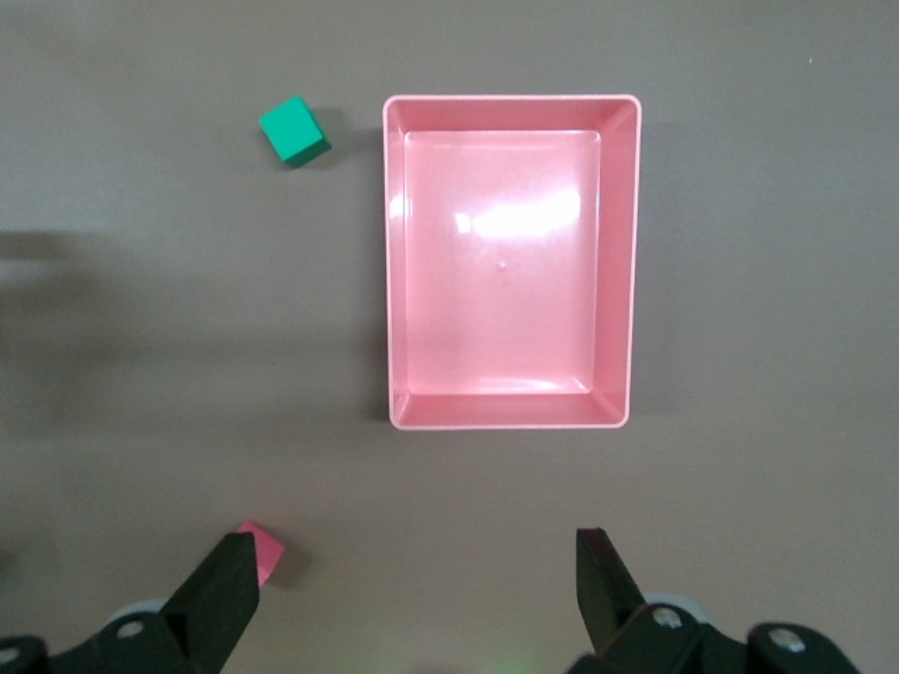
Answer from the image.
distance from camera to the pink bin at x=628, y=253:
541 millimetres
wrist-cam fingertip alignment to the pink bin at x=628, y=253:
right by 189 millimetres / up by 101 millimetres
